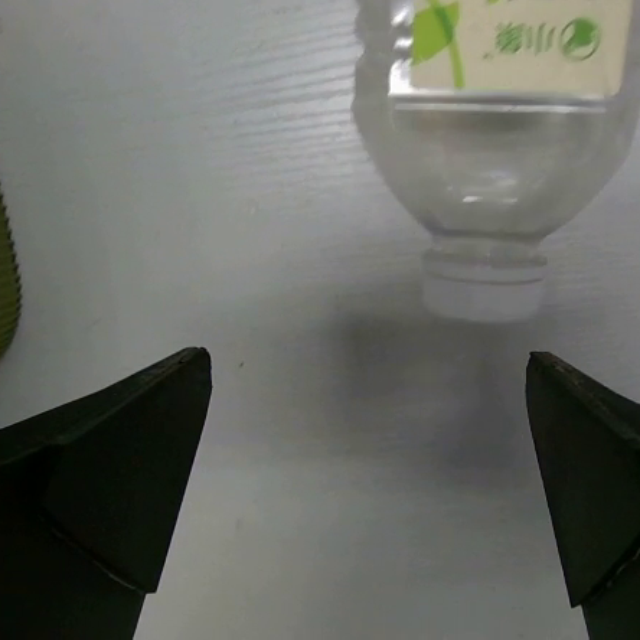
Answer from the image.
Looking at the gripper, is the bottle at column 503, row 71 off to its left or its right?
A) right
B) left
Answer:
A
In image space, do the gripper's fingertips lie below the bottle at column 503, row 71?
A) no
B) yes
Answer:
B
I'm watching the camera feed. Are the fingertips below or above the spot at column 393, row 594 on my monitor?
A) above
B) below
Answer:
A
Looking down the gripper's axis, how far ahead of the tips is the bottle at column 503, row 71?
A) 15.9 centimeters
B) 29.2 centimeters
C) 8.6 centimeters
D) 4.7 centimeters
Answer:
D
